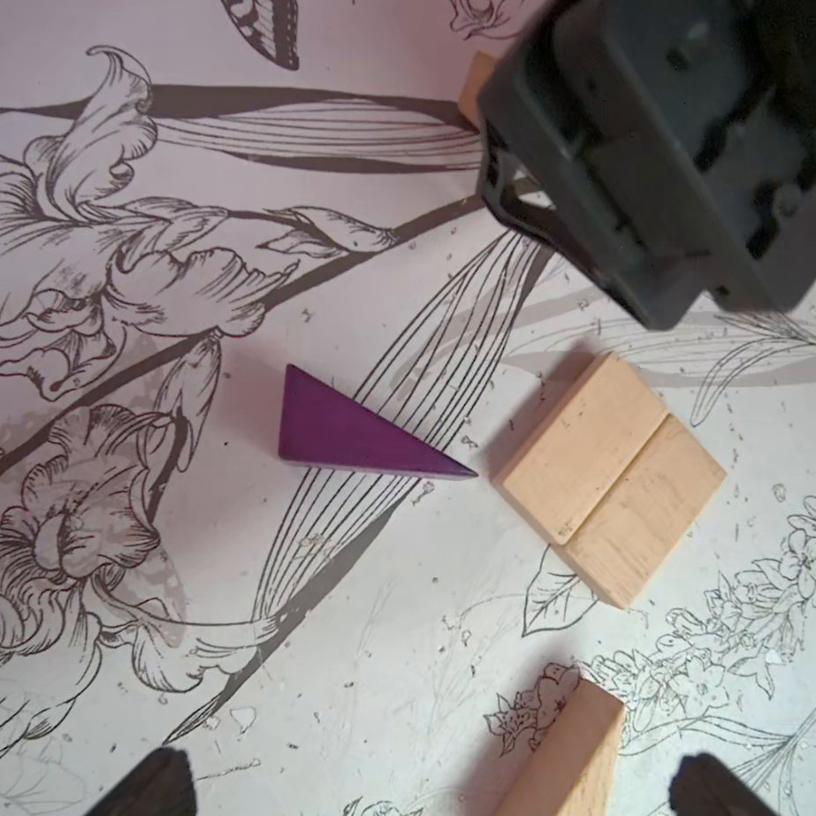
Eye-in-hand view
1. Compared to 1.7 in, is the tan rectangular block at (663, 491) wider?
No
2. Compute the depth of the tan rectangular block at (663, 491) in camera coordinates. (in inches)
Relative to the camera, the tan rectangular block at (663, 491) sits at a depth of 8.1 in.
3. Whats the length of the tan rectangular block at (663, 491)
(in inches)
Based on the photo, the length of the tan rectangular block at (663, 491) is estimated at 2.4 in.
